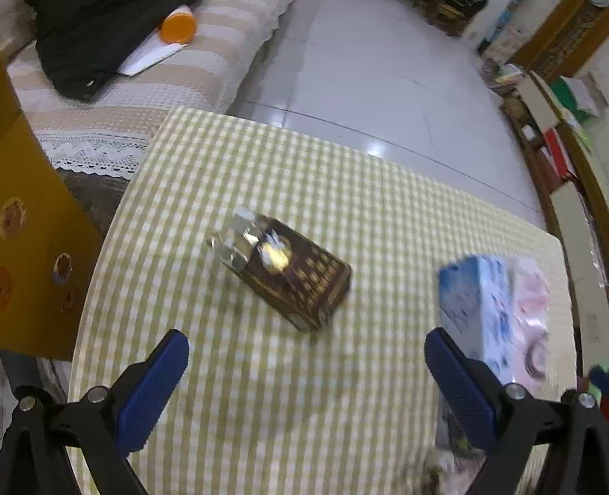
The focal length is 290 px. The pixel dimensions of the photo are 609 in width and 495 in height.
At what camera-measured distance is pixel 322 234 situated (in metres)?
0.217

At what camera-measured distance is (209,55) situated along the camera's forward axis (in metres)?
0.364

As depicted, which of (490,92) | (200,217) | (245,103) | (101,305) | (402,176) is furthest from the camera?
(490,92)

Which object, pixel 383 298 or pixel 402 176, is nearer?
pixel 383 298

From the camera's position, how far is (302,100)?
3.118 ft

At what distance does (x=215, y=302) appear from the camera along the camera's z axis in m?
0.176

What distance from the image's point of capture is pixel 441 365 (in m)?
0.091

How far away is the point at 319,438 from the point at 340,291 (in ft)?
0.323

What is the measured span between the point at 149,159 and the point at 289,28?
4.748 ft

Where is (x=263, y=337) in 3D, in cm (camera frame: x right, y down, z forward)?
(-2.6, 5.6, 17.6)

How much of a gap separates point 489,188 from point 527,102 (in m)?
0.915

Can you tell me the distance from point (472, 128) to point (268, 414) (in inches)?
62.60

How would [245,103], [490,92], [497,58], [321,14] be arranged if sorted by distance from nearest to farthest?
1. [245,103]
2. [321,14]
3. [490,92]
4. [497,58]

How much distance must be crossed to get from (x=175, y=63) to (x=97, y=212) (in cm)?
25.2

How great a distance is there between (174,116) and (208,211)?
0.352ft

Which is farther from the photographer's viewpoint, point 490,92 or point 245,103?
point 490,92

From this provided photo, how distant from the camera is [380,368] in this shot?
7.35 inches

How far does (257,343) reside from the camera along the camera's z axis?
0.174m

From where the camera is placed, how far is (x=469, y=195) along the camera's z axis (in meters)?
0.287

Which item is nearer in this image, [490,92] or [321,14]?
[321,14]

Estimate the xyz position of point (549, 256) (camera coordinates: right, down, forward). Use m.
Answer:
(0.344, 0.013, 0.304)

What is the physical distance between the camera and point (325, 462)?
151mm

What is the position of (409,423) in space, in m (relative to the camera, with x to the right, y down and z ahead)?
(0.076, 0.128, 0.174)
